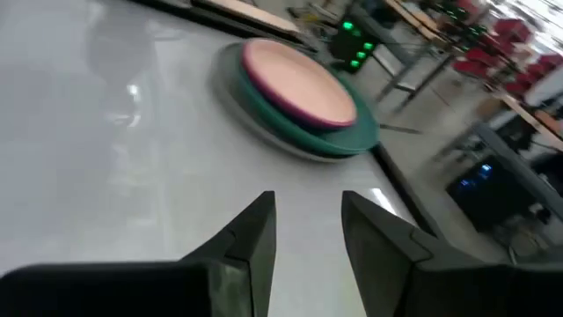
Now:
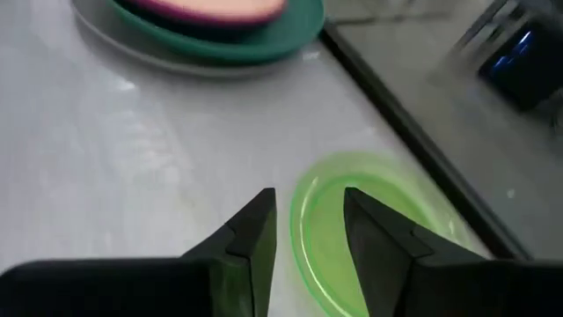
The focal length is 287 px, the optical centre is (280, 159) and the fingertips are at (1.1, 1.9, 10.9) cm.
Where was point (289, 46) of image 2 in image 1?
[354, 151]
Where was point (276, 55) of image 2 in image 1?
[342, 153]
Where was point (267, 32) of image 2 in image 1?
[338, 136]
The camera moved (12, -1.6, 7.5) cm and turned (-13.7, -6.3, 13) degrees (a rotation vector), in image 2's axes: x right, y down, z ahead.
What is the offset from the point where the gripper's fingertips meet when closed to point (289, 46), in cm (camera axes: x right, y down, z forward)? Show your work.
Match in image 1: (354, 151)
Lens distortion: small
Corrected for the turn = (354, 151) rotated by (13.7, 6.3, -13) degrees = (381, 58)
Disparity in x = 381 − 289 = 92 px
Pixels from centre = 381 − 280 = 101 px
Depth = (focal length × move right − pixels from centre × move ahead) ÷ disparity = (287 × 12 − 101 × 7.5) ÷ 92 = (3444 − 757.5) ÷ 92 = 2686.5 ÷ 92 = 29.2 cm
Right of the camera = (x − centre x) × depth ÷ focal length = (289 − 280) × 29.2 ÷ 287 = 0.9 cm
Down from the camera = (y − centre y) × depth ÷ focal length = (46 − 159) × 29.2 ÷ 287 = -11.5 cm
From the fingertips = (right, down, depth) − fingertips = (0.9, -11.5, 29.2) − (1.1, 1.9, 10.9) = (-0.2, -13.4, 18.3) cm
Is that point where the fingertips would close? no
